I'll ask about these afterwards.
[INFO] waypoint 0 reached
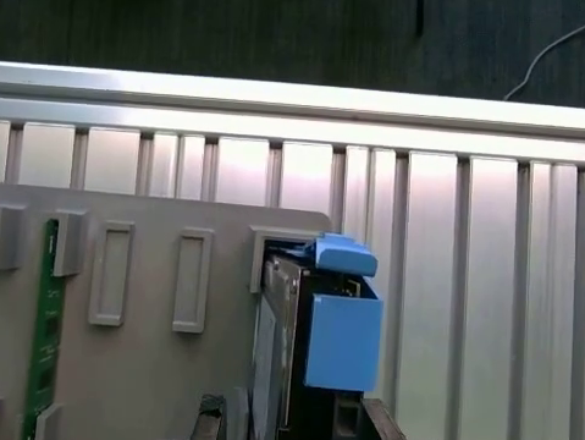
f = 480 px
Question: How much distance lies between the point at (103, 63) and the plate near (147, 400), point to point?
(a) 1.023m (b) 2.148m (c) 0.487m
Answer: (a)

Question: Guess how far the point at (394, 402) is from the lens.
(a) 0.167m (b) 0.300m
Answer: (b)

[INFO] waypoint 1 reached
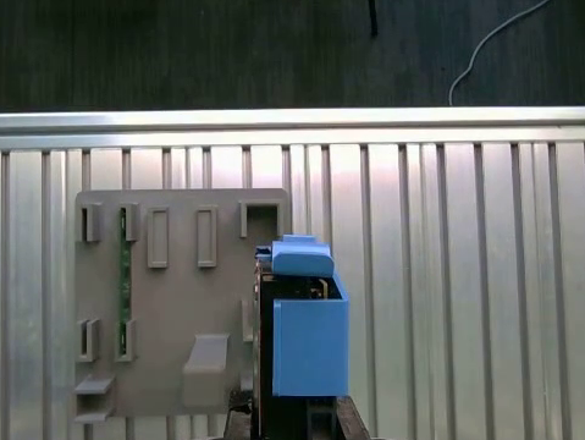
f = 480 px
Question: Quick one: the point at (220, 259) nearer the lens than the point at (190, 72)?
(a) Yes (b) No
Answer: (a)

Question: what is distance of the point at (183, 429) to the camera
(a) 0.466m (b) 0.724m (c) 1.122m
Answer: (a)

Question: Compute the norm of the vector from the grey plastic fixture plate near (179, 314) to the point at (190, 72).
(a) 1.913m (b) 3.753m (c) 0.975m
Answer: (c)

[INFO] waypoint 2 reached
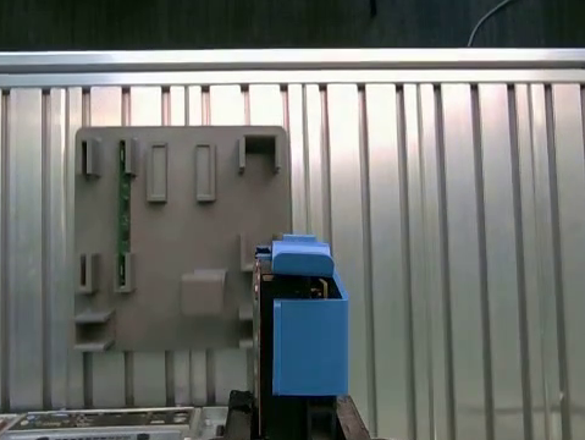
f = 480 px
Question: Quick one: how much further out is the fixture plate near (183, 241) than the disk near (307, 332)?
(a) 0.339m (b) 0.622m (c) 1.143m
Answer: (a)

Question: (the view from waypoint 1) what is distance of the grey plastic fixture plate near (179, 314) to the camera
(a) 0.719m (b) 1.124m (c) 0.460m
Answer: (c)

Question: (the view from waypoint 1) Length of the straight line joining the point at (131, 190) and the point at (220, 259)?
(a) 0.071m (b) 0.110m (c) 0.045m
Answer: (b)

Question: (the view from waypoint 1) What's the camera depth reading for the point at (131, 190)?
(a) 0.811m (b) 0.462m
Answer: (b)

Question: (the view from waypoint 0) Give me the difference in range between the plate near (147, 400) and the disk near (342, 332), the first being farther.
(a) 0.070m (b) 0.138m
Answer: (b)

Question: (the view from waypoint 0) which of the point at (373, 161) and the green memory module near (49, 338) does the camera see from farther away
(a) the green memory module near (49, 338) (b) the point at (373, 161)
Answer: (b)

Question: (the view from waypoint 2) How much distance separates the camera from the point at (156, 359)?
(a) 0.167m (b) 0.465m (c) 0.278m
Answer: (b)

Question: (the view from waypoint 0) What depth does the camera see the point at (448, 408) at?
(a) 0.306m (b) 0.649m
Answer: (a)

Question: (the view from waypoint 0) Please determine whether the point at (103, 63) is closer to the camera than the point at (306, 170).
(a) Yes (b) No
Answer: (b)

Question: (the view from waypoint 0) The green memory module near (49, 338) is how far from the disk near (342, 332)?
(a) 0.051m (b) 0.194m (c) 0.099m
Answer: (b)

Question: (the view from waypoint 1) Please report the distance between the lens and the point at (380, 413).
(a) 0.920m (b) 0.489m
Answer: (b)

